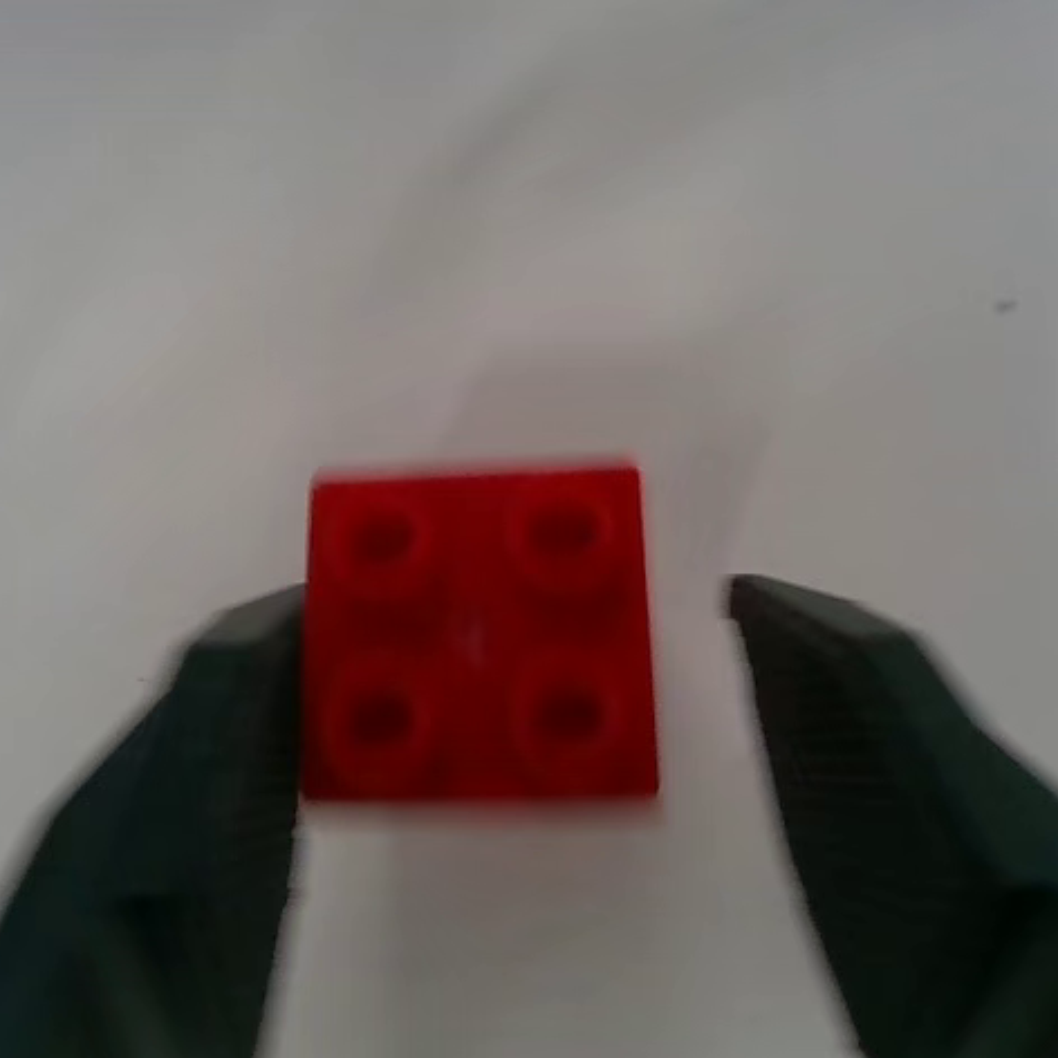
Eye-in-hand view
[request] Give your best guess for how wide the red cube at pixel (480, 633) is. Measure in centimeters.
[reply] 3.4 centimeters.
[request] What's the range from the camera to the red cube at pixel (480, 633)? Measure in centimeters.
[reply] 8.8 centimeters.
